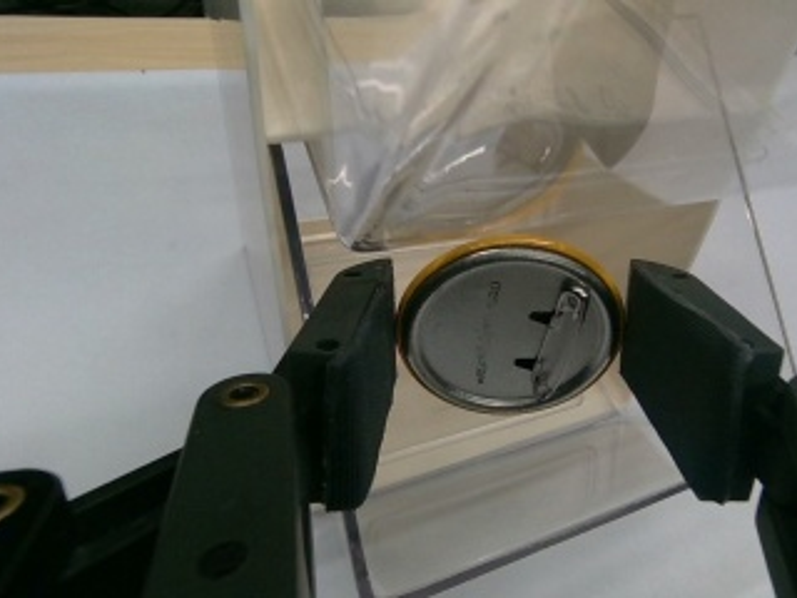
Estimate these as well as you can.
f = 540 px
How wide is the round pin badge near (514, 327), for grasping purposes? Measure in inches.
1.7 inches or so.
